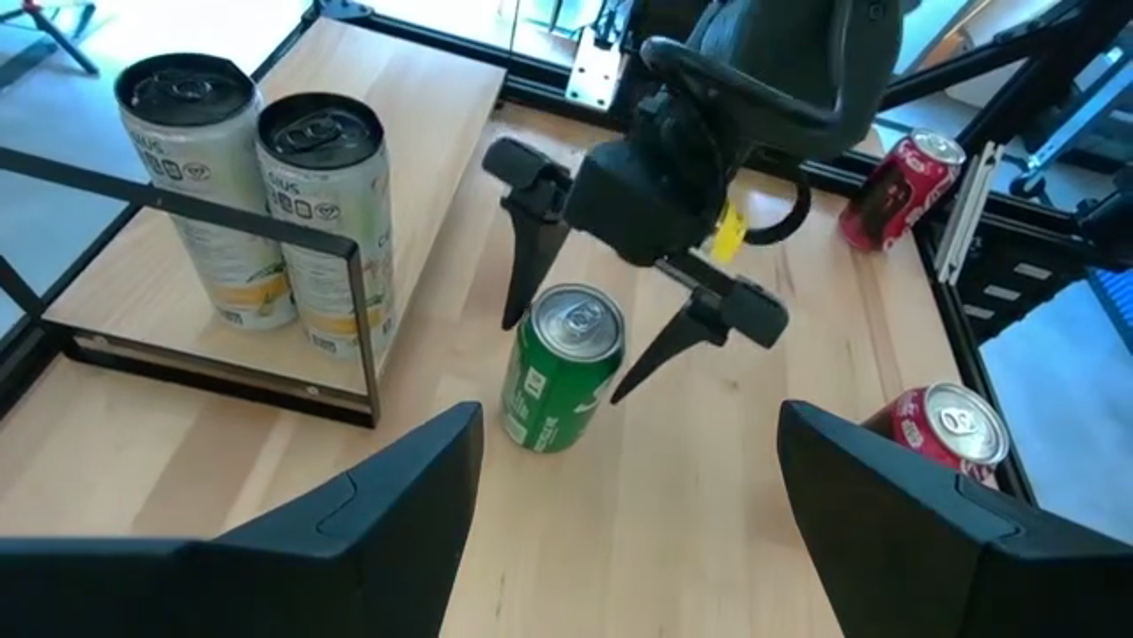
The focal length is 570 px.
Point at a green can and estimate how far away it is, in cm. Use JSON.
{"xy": [553, 399], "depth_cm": 33.7}
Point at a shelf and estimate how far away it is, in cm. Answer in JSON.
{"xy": [123, 328], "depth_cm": 34.4}
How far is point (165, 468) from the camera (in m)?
0.345
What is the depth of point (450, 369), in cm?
42.9
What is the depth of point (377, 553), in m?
0.063
